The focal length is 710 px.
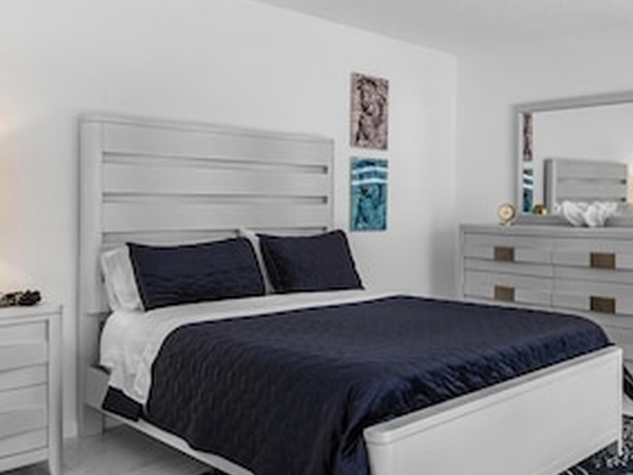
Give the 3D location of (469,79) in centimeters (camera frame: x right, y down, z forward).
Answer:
(126, -130, 565)

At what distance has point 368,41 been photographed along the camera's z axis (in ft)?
16.8

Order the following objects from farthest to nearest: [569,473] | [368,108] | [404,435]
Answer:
[368,108] → [569,473] → [404,435]

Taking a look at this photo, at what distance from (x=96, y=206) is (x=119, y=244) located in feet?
0.76

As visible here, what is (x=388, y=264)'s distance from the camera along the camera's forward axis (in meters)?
5.31

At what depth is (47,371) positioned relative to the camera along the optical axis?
10.7 feet

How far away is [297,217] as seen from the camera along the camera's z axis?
466 centimetres

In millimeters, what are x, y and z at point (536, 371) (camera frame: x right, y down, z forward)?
(885, 540, 2775)

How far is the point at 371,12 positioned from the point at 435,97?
122cm

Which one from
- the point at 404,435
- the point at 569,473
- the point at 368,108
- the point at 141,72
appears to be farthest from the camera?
the point at 368,108

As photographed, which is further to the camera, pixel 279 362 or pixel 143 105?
pixel 143 105

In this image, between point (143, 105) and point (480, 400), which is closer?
point (480, 400)

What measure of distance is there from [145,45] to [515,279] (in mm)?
2739

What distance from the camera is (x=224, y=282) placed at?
3805mm

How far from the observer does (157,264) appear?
144 inches

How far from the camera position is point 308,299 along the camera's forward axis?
3.88m

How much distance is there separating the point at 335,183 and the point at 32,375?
2328 mm

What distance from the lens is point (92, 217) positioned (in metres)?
3.84

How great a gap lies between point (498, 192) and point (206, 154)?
2368 millimetres

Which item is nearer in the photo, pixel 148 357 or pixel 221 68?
pixel 148 357

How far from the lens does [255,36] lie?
4.51 metres

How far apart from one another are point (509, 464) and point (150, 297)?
1.88 metres

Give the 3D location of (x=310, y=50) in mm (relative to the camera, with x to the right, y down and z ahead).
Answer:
(-22, -1263, 4791)
